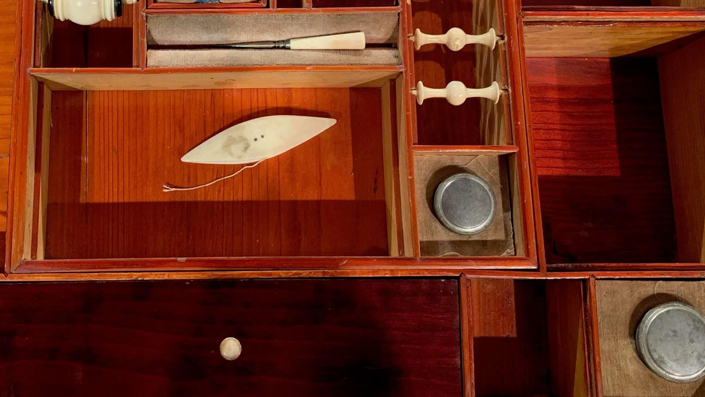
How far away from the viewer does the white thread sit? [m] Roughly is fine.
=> 0.50 metres
